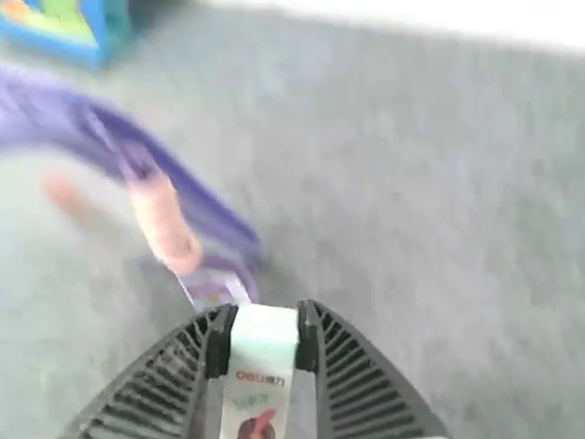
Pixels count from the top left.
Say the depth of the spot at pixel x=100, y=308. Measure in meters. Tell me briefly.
0.331 m.
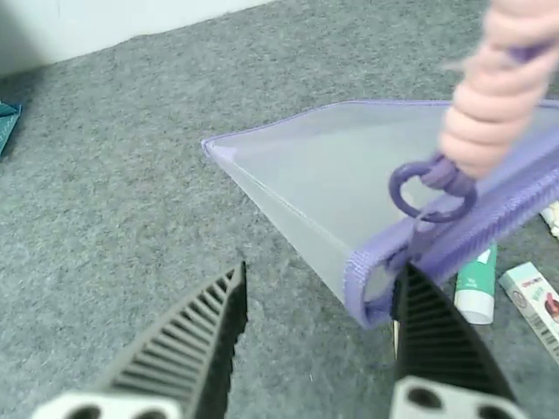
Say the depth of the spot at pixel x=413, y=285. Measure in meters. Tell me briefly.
0.110 m.
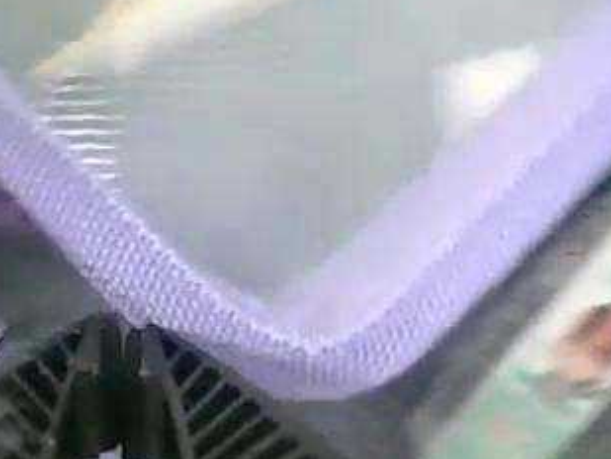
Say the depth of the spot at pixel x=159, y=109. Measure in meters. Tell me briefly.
0.152 m.
